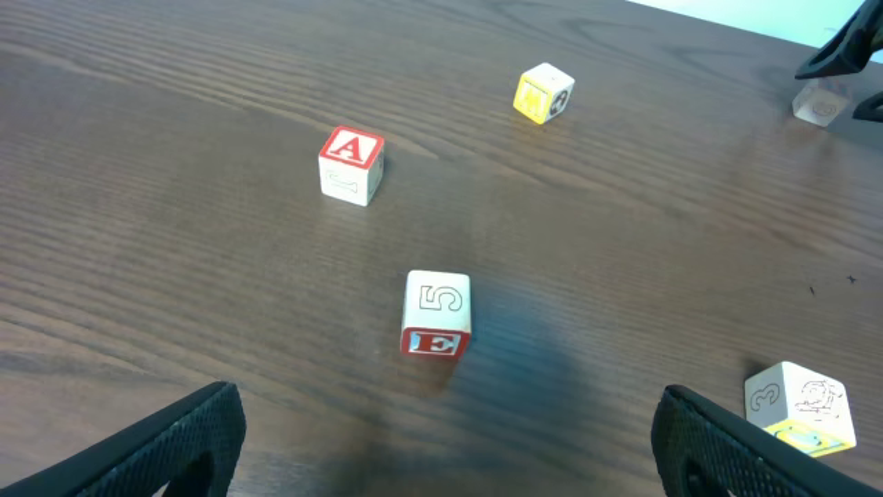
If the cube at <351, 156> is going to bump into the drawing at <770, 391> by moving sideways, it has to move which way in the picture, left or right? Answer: right
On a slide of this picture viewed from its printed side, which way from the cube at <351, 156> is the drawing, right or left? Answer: right
